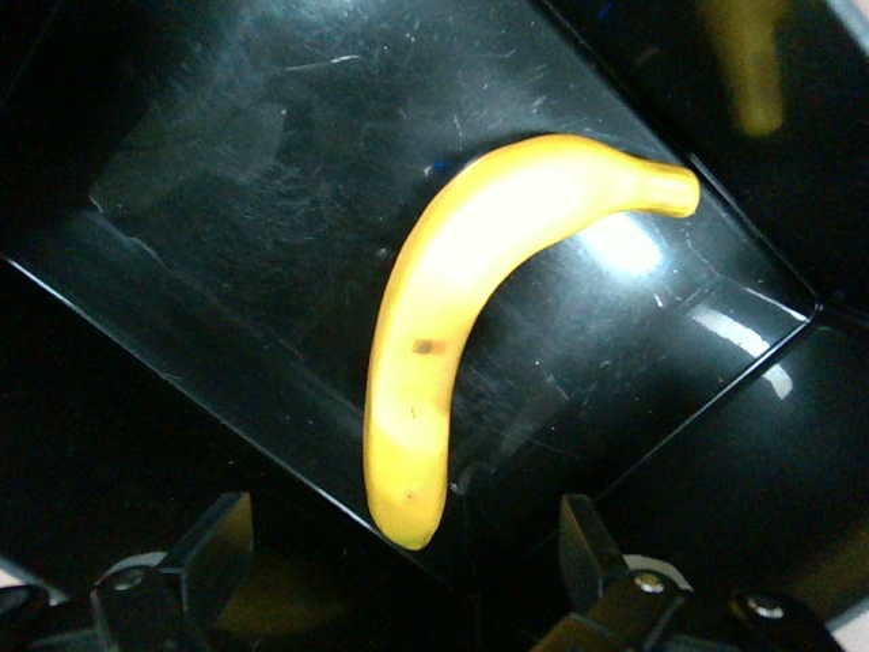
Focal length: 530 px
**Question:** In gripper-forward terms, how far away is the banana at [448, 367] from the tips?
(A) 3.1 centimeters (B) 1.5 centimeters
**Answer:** A

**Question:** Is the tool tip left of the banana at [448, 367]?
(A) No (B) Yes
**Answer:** B

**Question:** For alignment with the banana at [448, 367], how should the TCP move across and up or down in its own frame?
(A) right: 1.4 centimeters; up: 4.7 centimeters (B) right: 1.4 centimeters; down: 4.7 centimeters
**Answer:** A

